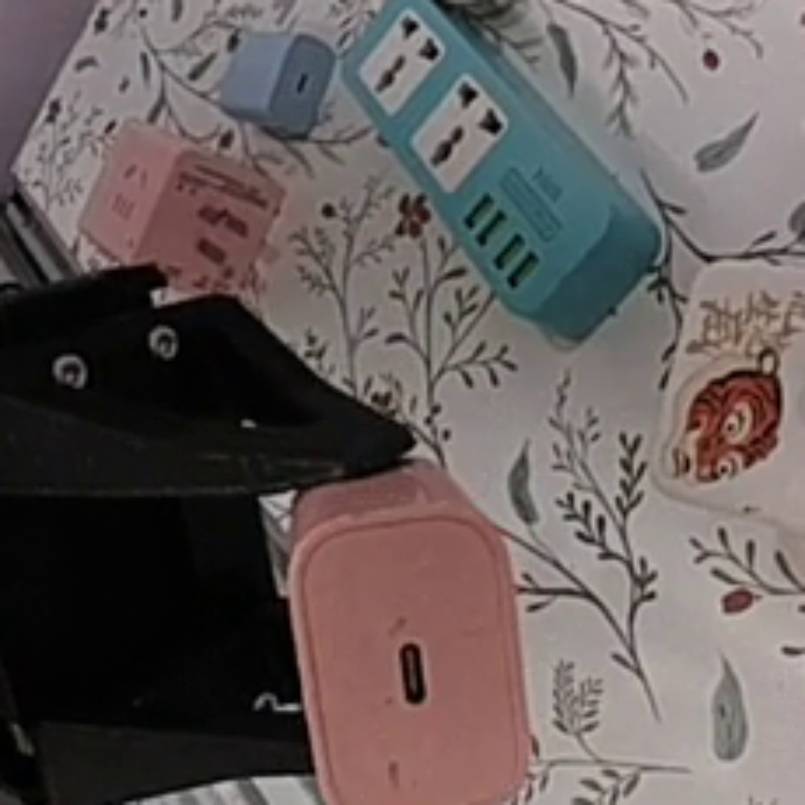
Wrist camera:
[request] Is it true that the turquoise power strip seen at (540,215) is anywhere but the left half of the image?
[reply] yes
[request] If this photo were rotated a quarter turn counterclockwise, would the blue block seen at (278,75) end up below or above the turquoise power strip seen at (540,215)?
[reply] below
